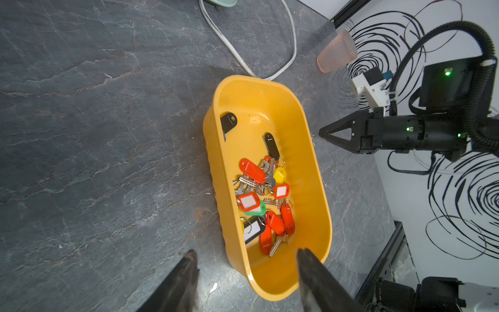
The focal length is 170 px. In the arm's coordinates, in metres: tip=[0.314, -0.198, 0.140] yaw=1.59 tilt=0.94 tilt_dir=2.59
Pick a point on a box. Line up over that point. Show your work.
Box: pixel (305, 173)
Spot straight below the gripper: (177, 232)
Offset right in the picture ≈ 0.183 m
Offset up in the picture ≈ 0.079 m
Picture right, in the arm's axes = (cos(yaw), sin(yaw)) = (cos(1.59), sin(1.59)) = (-0.019, 1.000)
Picture up, in the arm's axes = (-sin(yaw), cos(yaw)) = (-1.000, -0.019)
Move = offset right · picture right + offset up · picture up = 0.183 · (-0.019, 1.000) + 0.079 · (-1.000, -0.019) = (-0.082, 0.181) m
New position = tip + move = (0.314, -0.198) + (-0.082, 0.181) = (0.232, -0.017) m
Length of the move = √((-0.082)² + 0.181²) = 0.199 m
Lined up before moving (within 0.02 m)? 0.199 ≥ 0.02, so no
